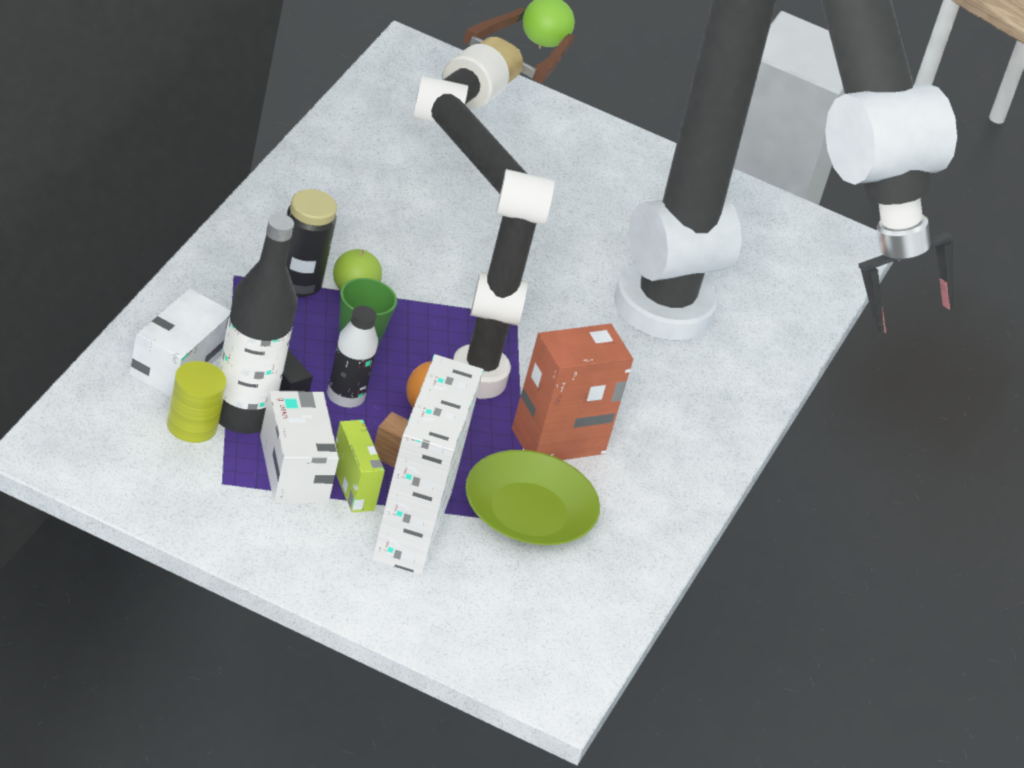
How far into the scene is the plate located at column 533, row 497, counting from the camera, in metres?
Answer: ~4.17m
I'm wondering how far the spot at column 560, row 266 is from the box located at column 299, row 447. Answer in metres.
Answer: ~0.62m
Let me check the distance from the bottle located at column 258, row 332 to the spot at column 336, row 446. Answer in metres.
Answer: ~0.18m
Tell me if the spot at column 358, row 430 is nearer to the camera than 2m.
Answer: no
